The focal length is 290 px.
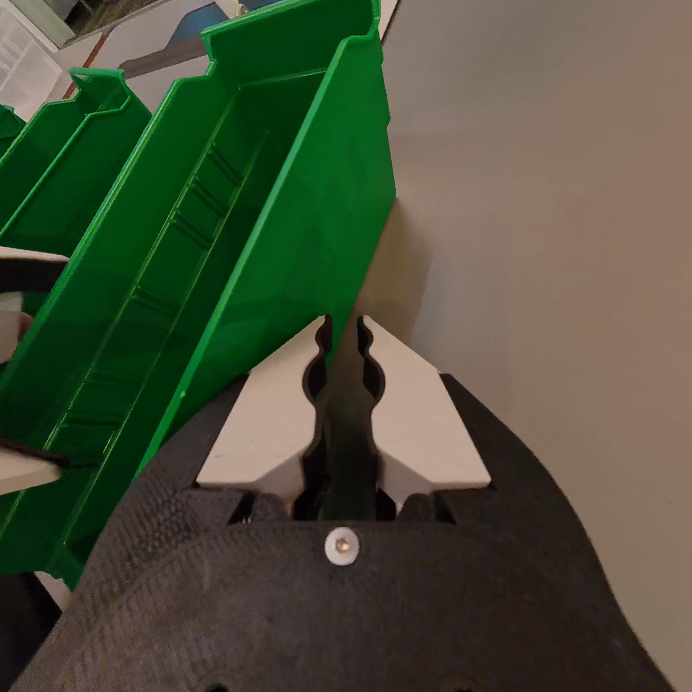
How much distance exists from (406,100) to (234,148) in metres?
0.147

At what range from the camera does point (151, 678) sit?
0.121ft

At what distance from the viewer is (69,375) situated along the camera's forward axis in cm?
13.9

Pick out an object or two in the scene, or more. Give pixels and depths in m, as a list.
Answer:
- grey table (543, 262): 0.156 m

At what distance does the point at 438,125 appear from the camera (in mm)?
211

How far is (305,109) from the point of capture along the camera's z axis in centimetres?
16.7

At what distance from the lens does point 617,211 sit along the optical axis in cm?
15.0

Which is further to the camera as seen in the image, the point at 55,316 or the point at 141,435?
the point at 141,435

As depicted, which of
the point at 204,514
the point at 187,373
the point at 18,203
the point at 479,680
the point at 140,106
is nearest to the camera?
the point at 479,680

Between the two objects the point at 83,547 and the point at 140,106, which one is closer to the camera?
the point at 83,547

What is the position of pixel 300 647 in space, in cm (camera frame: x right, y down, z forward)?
(-0.6, 4.1, 3.9)

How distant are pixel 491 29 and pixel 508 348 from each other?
25.1 cm

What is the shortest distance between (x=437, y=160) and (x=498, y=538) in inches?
8.83

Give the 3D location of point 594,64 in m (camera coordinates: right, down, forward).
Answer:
(0.153, -0.173, 0.179)

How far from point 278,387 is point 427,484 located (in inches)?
1.93

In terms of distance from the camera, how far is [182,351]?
180mm

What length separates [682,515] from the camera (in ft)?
0.362

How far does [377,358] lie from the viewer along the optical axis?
10.2cm
